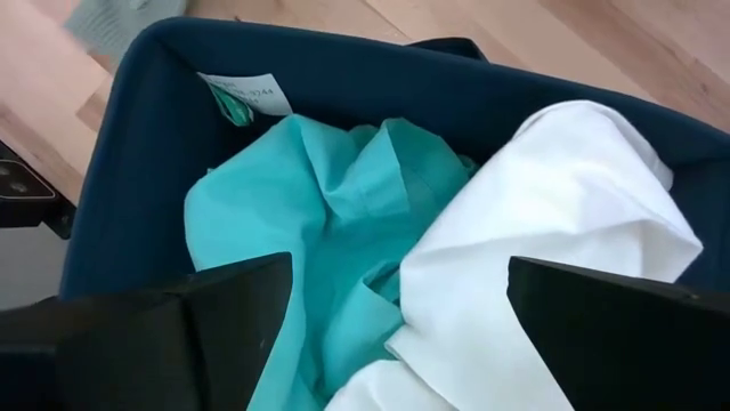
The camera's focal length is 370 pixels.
Give the pixel coordinates of the white cloth.
Answer:
(560, 217)
